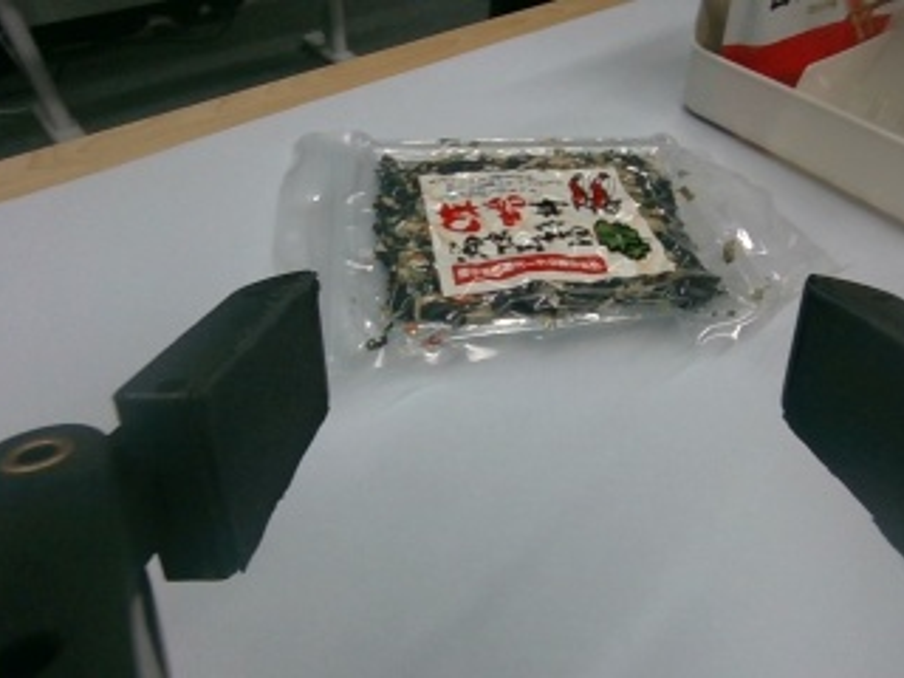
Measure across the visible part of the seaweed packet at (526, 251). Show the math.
Physical size ≈ 28.7 cm
Edges: (278, 251), (817, 251)
Size in the image = 817 - 278 = 539 px
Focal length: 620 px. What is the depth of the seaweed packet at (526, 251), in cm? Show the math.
Depth = focal length × physical size / size in the image = 620 × 28.7 / 539 = 33.0 cm
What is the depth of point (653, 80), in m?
0.496
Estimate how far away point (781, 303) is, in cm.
33.1
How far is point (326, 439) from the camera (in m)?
0.248
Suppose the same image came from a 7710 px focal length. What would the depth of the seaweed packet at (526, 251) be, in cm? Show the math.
Depth = focal length × physical size / size in the image = 7710 × 28.7 / 539 = 410.5 cm
